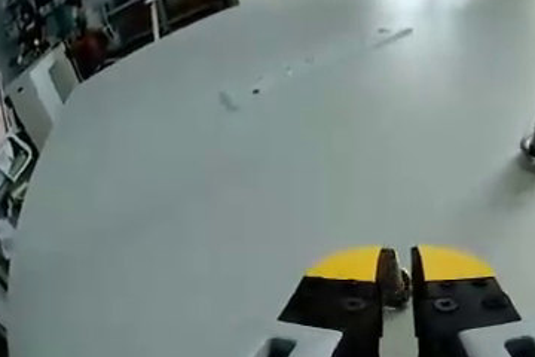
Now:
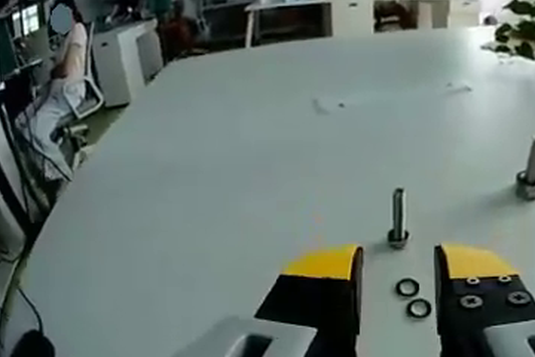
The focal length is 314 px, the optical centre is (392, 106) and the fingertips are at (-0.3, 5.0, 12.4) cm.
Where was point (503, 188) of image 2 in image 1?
[505, 163]
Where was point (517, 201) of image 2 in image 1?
[531, 178]
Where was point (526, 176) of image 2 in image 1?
[534, 144]
